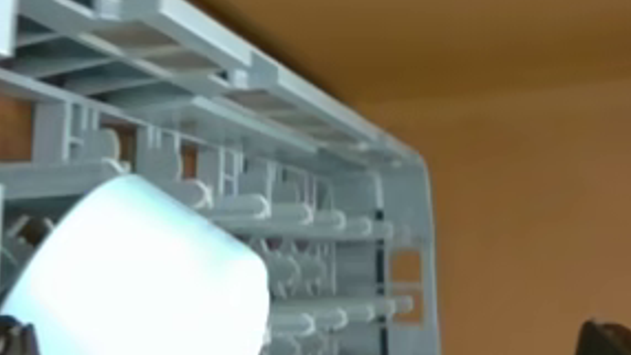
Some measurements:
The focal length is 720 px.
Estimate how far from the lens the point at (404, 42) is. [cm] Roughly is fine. 56 cm
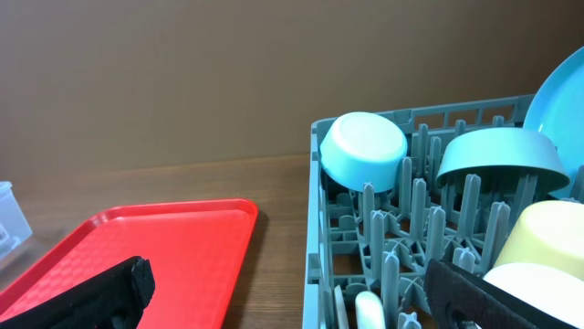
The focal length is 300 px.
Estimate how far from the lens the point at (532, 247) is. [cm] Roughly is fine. 19 cm
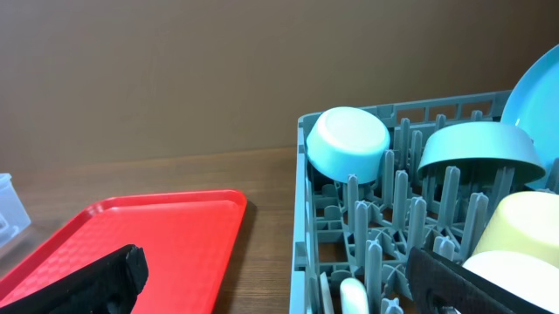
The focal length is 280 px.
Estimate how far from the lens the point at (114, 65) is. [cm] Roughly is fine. 60 cm
